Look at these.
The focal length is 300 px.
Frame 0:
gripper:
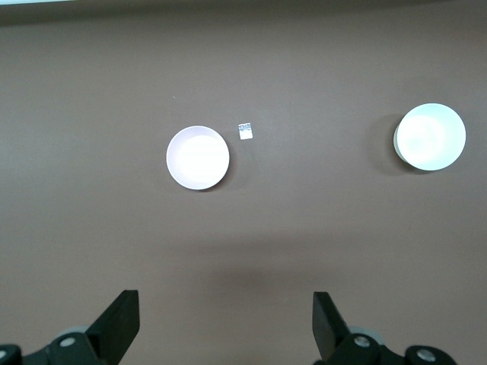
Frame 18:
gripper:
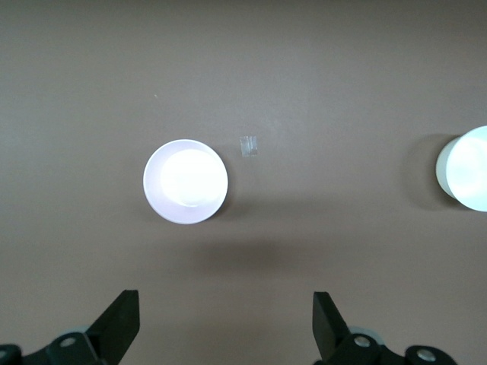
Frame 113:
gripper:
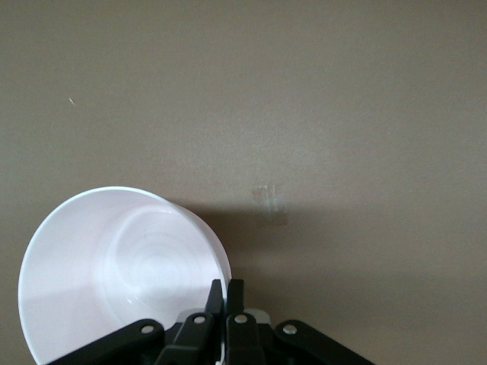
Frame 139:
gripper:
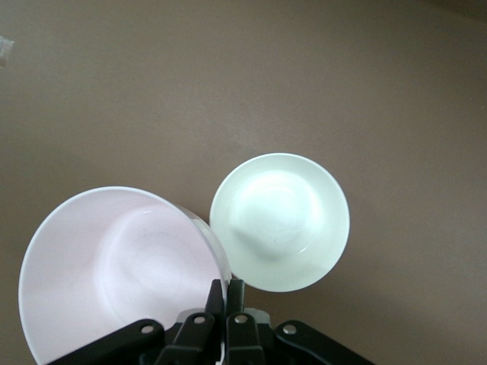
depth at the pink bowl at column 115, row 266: 19.6 cm
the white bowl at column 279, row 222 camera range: 28.1 cm
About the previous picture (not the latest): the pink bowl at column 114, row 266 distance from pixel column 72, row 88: 12.9 cm
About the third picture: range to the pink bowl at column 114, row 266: 19.7 cm
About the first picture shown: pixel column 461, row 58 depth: 55.4 cm
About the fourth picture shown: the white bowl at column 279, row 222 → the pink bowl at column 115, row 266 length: 14.8 cm
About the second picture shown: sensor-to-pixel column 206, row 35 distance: 43.4 cm
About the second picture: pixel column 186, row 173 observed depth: 45.0 cm
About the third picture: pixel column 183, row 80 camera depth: 20.9 cm
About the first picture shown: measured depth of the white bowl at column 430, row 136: 54.8 cm
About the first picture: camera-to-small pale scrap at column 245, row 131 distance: 58.7 cm
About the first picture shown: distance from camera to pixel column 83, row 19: 60.3 cm
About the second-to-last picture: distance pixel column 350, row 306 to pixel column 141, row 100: 20.6 cm
